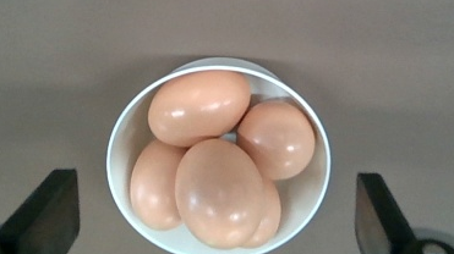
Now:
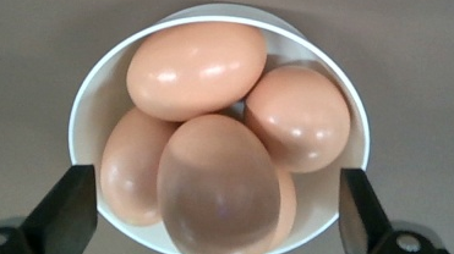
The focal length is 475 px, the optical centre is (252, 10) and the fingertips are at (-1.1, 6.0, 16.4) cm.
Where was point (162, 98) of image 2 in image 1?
[174, 129]
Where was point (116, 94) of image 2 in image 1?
[141, 130]
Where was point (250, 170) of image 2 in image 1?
[242, 177]
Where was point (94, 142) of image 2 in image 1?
[125, 167]
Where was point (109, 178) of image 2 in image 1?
[138, 194]
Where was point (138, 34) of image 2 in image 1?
[155, 83]
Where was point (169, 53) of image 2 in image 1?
[178, 95]
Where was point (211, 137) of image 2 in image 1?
[212, 155]
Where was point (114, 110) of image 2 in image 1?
[139, 142]
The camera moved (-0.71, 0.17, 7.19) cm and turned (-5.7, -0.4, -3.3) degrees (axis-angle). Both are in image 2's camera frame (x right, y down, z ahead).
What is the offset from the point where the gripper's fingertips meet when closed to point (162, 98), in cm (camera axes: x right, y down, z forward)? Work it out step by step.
In image 1: (174, 129)
Lens distortion: small, but the shift is too small to rely on once the turn is undone
Depth by eye ≈ 18.3 cm
Right of the camera = (x − centre x) × depth ÷ focal length = (162 − 252) × 18.3 ÷ 475 = -3.5 cm
Down from the camera = (y − centre y) × depth ÷ focal length = (98 − 10) × 18.3 ÷ 475 = 3.4 cm
Offset = (right, down, depth) − fingertips = (-3.5, 3.4, 18.3) − (-1.1, 6.0, 16.4) = (-2.4, -2.6, 1.9) cm
Between the fingers? no
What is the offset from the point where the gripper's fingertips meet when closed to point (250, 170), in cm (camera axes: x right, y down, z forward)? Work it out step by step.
In image 1: (242, 177)
Lens distortion: small
Corrected for the turn = (242, 177) rotated by (5.7, 0.4, 3.3) degrees = (238, 125)
Parallax in y = 125 − 170 = -45 px
Pixels from centre = 125 − 10 = 115 px
Depth = (focal length × move down − pixels from centre × move ahead) ÷ parallax = (475 × 0.17 − 115 × 7.19) ÷ (-45) = (80.75 − 826.85) ÷ (-45) = -746.1 ÷ (-45) = 16.6 cm
Right of the camera = (x − centre x) × depth ÷ focal length = (250 − 252) × 16.6 ÷ 475 = -0.1 cm
Down from the camera = (y − centre y) × depth ÷ focal length = (170 − 10) × 16.6 ÷ 475 = 5.6 cm
Offset = (right, down, depth) − fingertips = (-0.1, 5.6, 16.6) − (-1.1, 6.0, 16.4) = (1.0, -0.4, 0.2) cm
Between the fingers? yes
